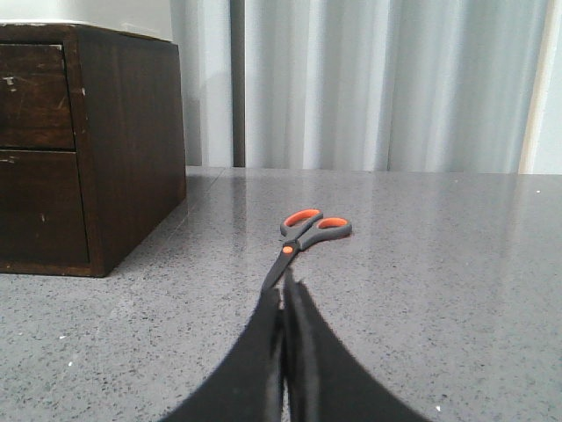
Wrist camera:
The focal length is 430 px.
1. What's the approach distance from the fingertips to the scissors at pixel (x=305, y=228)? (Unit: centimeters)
34.7 cm ahead.
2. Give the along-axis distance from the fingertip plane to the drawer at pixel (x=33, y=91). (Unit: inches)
Approximately 9.5 in.
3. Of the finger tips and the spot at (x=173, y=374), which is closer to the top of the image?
The finger tips are closer to the top edge than the spot at (x=173, y=374).
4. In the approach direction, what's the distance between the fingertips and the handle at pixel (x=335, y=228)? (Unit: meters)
About 0.345 m.
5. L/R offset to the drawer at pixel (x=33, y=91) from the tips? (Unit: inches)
Approximately 7.5 in left.
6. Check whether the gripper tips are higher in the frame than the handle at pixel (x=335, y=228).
No.
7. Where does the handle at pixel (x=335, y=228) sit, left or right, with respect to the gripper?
Right, no doubt.
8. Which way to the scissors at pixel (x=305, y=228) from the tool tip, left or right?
For the scissors at pixel (x=305, y=228), it's right.
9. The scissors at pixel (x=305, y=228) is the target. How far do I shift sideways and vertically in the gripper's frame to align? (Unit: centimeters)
You'd move 2.5 cm right and 12.9 cm down.
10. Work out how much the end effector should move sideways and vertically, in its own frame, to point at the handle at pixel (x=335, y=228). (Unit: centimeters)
Shift 5.8 cm right and 12.8 cm down.
